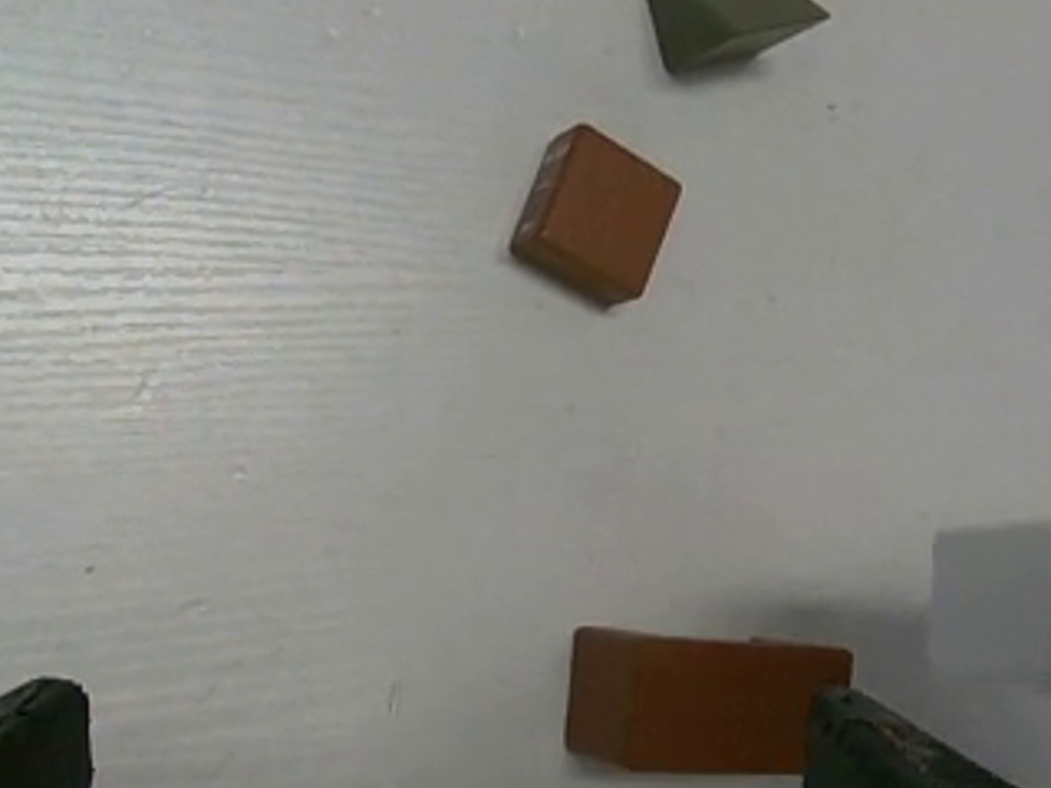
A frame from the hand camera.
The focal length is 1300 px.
Query: With the gripper camera view in mind, would the brown cube at (601, 209) be wider than 0.6 inches?
Result: Yes.
Query: Relative to the brown block at (660, 703), where is the brown cube at (601, 209) along the camera's left/right, up/down and forward/back axes? Answer in inches. Round it. Count left and up and forward as positive.
Result: (0, 4, 0)
